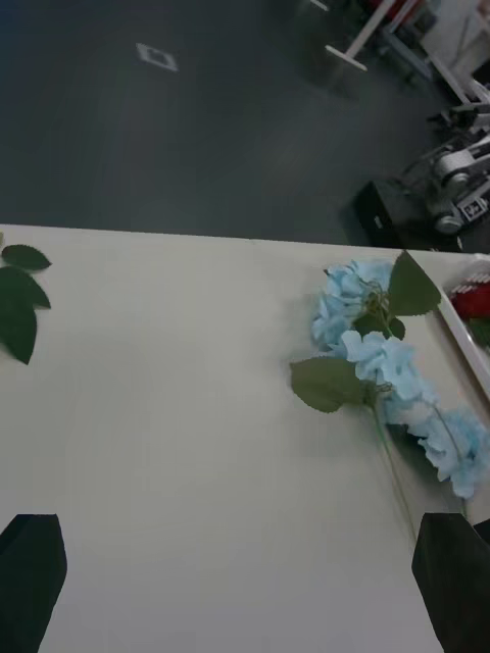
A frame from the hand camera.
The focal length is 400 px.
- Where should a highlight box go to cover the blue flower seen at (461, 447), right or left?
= right
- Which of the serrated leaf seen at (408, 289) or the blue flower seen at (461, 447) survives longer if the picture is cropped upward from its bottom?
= the serrated leaf
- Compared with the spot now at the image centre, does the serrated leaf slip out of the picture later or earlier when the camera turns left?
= earlier
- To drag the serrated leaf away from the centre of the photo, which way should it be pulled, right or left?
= right
